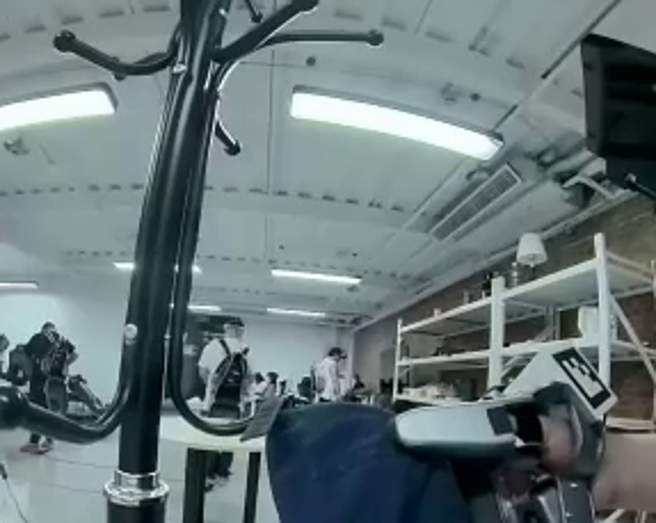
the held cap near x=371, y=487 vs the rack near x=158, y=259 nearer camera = the held cap
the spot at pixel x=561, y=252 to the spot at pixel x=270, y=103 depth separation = 46 centimetres
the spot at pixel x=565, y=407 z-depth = 20 centimetres
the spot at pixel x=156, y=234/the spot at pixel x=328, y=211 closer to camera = the spot at pixel x=156, y=234
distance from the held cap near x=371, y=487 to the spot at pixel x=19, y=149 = 293 centimetres
